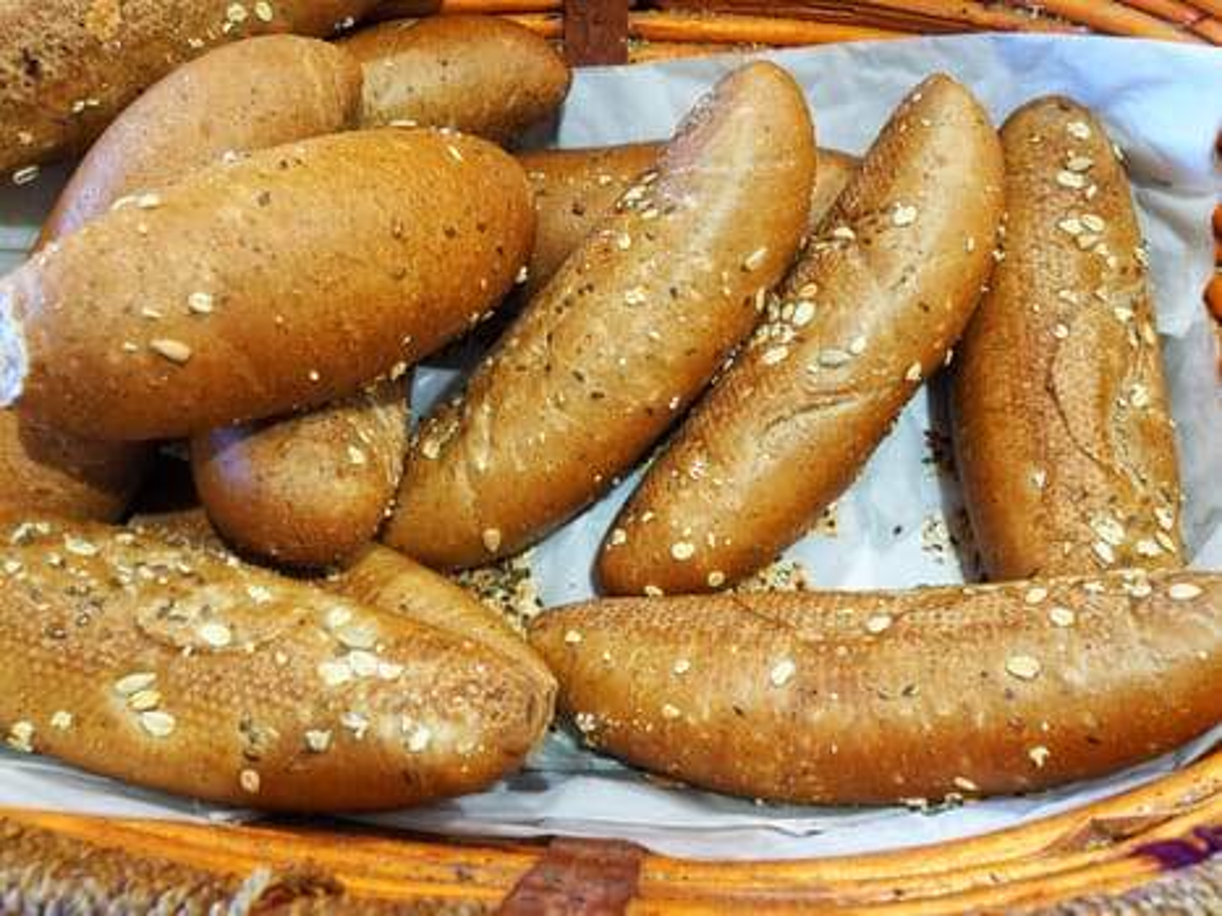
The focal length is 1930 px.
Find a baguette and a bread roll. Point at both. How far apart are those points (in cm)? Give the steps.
Baguette: pixel (822, 357), depth ≈ 63.9 cm
Bread roll: pixel (1066, 370), depth ≈ 64.9 cm
Gap across the image ≈ 8.3 cm
Depth gap = 64.9 - 63.9 = 1.0 cm
Distance = √(gap across the image² + depth gap²) = √(8.3² + 1.0²) = 8.4 cm
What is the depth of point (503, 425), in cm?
64.3
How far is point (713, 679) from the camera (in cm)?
59.4
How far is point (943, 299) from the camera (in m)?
0.638
